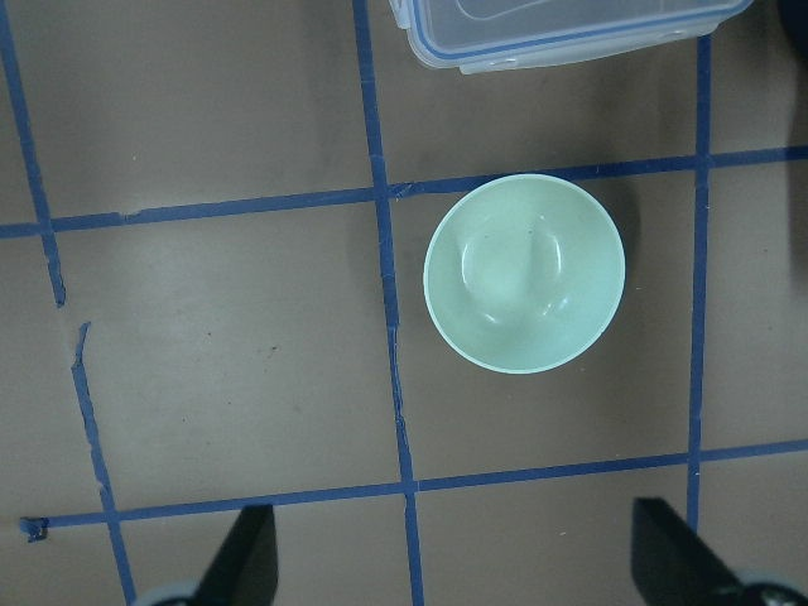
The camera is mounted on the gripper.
Quick one: in the hand's frame, is the green bowl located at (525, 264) up or down from the tool line, and how far?
Answer: That's 5.5 cm up, gripper frame.
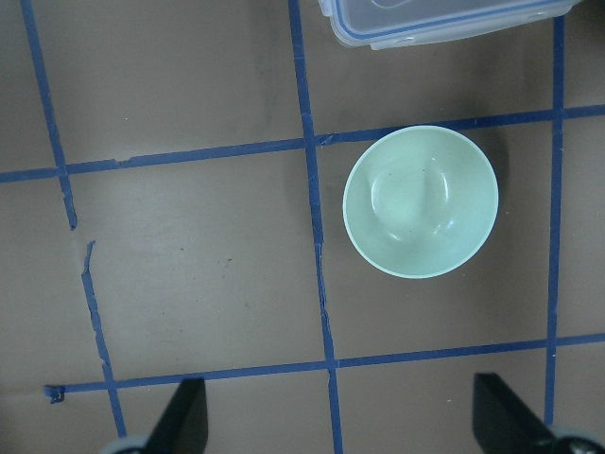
Quick one: in the hand's frame, is the green bowl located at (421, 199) up or down from the tool line, and how far?
Answer: That's 5.4 cm up, gripper frame.
